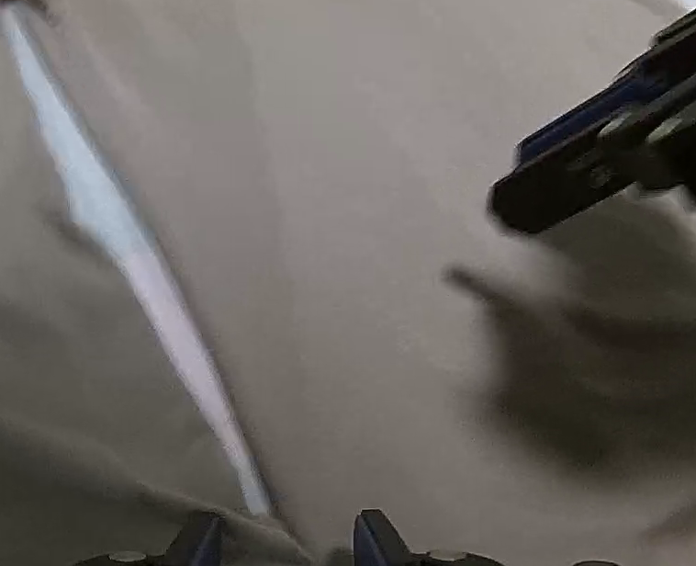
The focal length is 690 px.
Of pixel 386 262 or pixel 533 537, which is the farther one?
pixel 386 262

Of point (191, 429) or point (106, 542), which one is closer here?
point (106, 542)

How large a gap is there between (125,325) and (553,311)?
13.5 centimetres

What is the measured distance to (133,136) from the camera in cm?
23.5

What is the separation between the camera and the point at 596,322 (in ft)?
0.716

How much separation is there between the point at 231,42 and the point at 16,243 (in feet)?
0.429

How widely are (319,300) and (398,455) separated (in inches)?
2.10

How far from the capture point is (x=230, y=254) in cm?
21.1

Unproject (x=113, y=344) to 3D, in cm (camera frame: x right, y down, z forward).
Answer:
(-6.7, 1.7, 18.6)

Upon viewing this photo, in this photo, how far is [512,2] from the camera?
33.7 centimetres

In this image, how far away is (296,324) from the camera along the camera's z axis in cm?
20.0

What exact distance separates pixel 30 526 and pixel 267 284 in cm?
9.9

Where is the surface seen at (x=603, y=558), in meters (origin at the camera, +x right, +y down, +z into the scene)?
(0.074, 0.075, 0.171)

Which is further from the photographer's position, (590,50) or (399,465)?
(590,50)

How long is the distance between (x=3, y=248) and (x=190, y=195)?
6.4 cm

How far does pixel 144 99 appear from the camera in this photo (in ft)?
0.812

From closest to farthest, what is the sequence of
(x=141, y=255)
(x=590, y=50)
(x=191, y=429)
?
(x=191, y=429), (x=141, y=255), (x=590, y=50)

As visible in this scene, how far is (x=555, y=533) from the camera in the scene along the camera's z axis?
0.570 feet

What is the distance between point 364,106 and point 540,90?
0.086 metres

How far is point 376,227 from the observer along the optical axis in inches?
8.93

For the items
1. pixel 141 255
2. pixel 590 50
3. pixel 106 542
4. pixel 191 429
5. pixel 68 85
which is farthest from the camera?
pixel 590 50

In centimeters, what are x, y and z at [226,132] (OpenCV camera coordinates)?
(-4.3, -5.5, 24.2)

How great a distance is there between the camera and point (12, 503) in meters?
0.154
